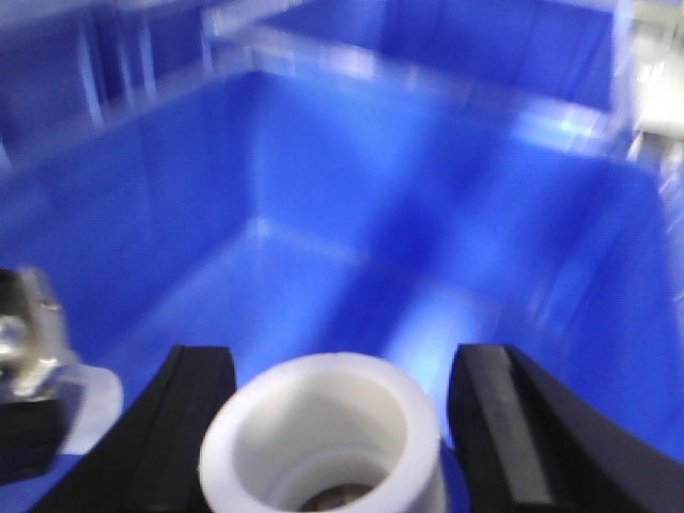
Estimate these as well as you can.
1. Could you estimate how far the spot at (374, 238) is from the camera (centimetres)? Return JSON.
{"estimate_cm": 47}
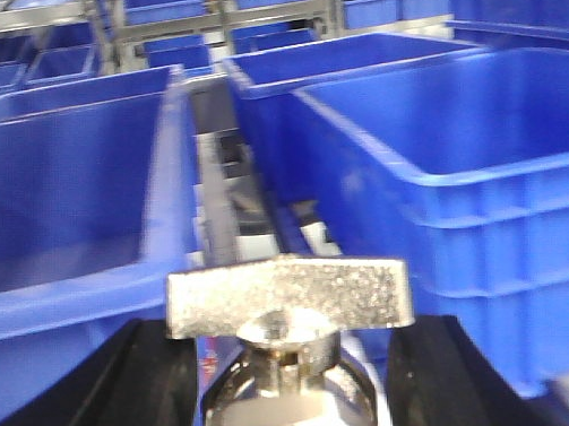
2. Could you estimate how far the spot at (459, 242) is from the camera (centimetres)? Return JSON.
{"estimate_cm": 33}
